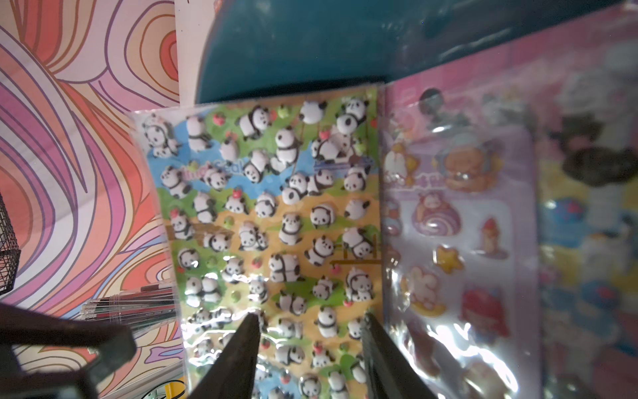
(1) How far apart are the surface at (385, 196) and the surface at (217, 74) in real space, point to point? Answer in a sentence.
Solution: The vector from the surface at (385, 196) to the surface at (217, 74) has a length of 0.084 m.
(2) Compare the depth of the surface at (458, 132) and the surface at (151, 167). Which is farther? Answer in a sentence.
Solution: Of the two, the surface at (458, 132) and the surface at (151, 167), the farther is the surface at (151, 167).
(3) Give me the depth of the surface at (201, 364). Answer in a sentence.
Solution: From where the picture was taken, the surface at (201, 364) is about 0.122 m away.
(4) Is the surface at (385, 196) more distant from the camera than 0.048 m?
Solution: Yes.
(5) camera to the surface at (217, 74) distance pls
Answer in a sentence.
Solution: From where the picture was taken, the surface at (217, 74) is about 0.090 m away.
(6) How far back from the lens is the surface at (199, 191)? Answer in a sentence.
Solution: The z-distance from the camera to the surface at (199, 191) is 0.106 m.
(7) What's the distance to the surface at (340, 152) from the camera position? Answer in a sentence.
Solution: The surface at (340, 152) has a depth from the camera of 0.098 m.
